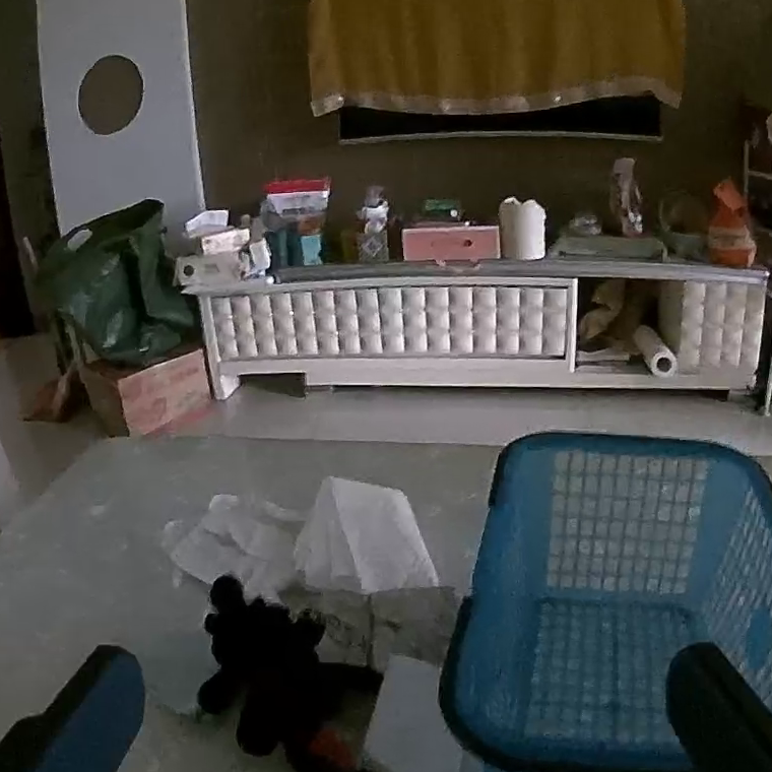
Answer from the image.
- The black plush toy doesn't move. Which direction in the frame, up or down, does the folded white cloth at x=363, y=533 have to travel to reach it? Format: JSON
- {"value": "down"}
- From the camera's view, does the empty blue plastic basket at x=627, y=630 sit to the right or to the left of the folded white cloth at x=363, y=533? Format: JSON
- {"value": "right"}
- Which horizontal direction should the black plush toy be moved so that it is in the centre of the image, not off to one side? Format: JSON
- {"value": "right"}
